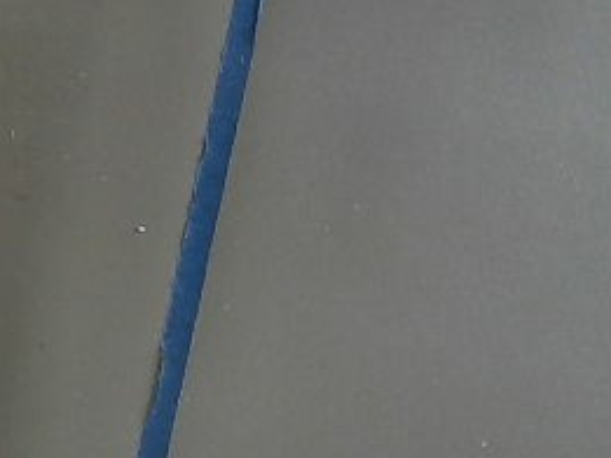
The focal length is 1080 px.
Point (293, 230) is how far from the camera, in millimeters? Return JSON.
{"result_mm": 373}

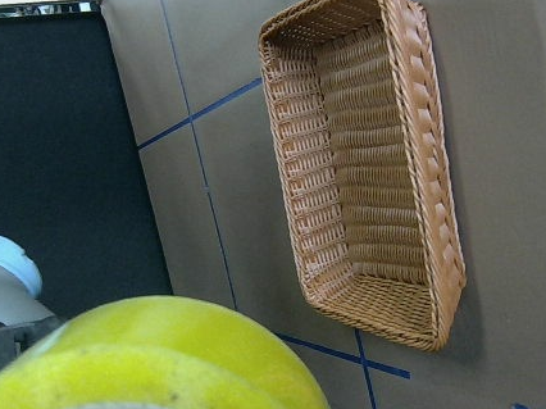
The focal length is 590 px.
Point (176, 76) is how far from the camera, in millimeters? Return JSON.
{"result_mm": 1117}

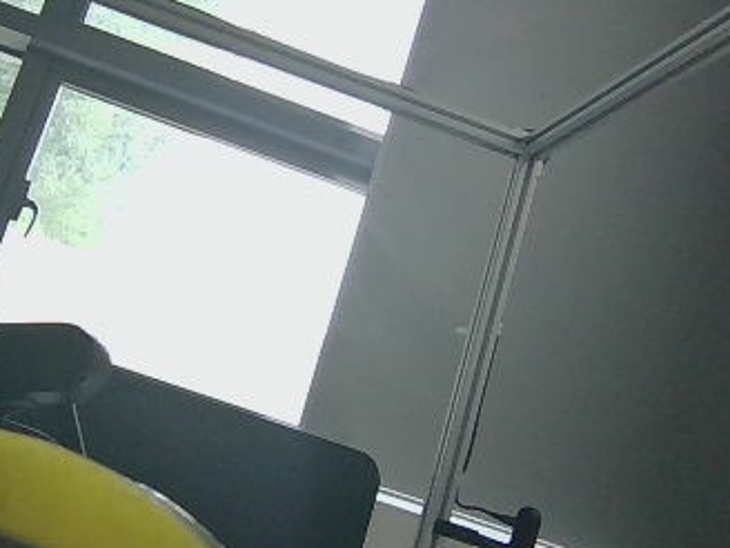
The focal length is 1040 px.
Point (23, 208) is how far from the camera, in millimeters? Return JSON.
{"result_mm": 2526}

